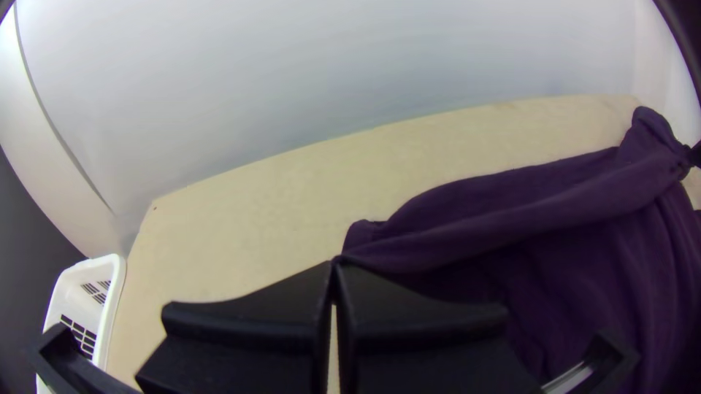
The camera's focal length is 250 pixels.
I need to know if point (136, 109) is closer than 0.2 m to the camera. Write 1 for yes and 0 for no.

0

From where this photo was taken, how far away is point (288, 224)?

24.1 cm

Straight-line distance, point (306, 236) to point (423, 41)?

36.8 cm

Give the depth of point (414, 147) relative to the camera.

27.3 cm

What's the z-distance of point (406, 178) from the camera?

24.3 cm

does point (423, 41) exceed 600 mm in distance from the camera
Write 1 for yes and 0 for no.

0

